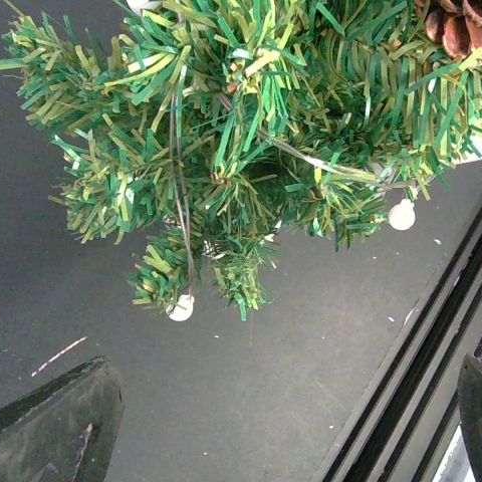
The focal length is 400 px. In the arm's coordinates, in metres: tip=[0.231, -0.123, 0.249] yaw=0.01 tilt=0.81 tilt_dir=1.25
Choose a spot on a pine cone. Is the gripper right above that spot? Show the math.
Pine cone: pixel (464, 25)
Going straight down, the gripper lands at: (195, 371)
Gap right in the image: about 0.044 m
Gap up in the image: about 0.101 m
Image right, in the arm's axes = (cos(yaw), sin(yaw)) = (cos(0.01), sin(0.01)) = (1.000, 0.010)
Image up, in the arm's axes = (-sin(yaw), cos(yaw)) = (-0.010, 1.000)
Move = gap right * image right + gap up * image up = 0.044 * (1.000, 0.010) + 0.101 * (-0.010, 1.000) = (0.043, 0.101) m
Goal = tip + move = (0.231, -0.123) + (0.043, 0.101) = (0.274, -0.022) m
Length of the move = sqrt(0.043^2 + 0.101^2) = 0.110 m
Lined up (within 0.02 m)? 0.110 >= 0.02, so no
